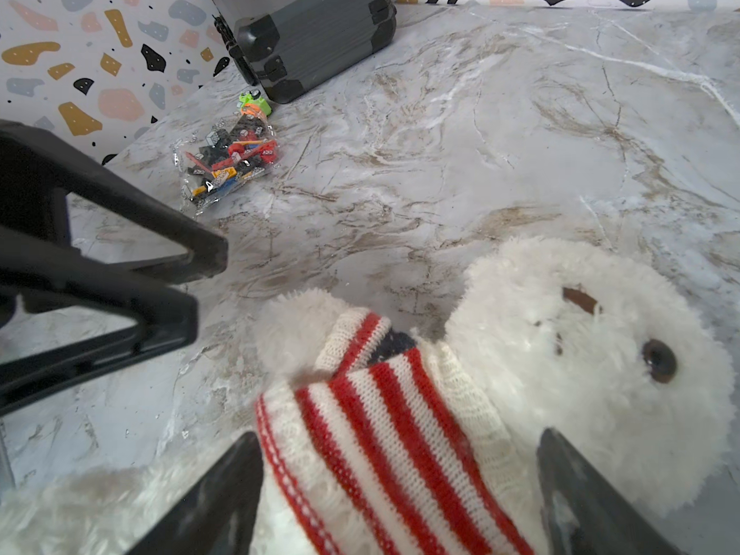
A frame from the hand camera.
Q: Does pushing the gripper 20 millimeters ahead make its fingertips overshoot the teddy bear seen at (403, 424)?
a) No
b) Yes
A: a
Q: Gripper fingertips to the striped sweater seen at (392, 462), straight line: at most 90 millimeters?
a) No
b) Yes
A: b
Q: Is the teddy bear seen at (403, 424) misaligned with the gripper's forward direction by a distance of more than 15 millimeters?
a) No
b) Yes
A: b
